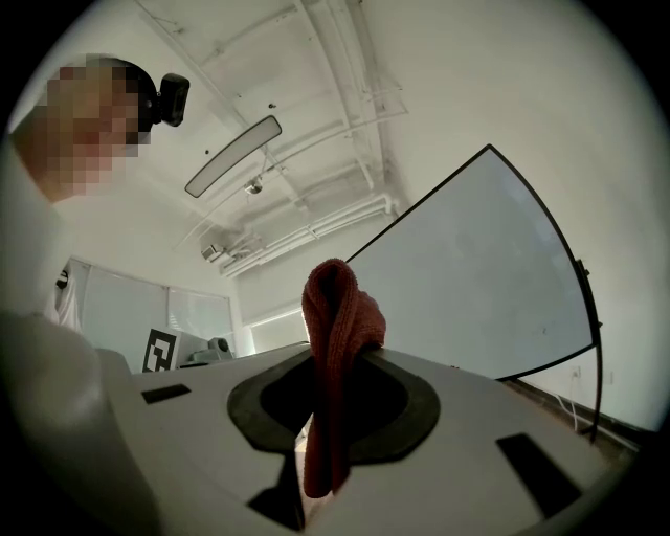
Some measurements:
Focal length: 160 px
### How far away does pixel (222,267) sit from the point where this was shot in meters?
2.83 meters

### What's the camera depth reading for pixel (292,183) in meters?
2.44 meters

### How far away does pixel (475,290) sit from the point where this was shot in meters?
0.51 meters

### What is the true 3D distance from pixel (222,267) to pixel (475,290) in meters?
3.71 meters

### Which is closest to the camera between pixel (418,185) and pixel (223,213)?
pixel (418,185)

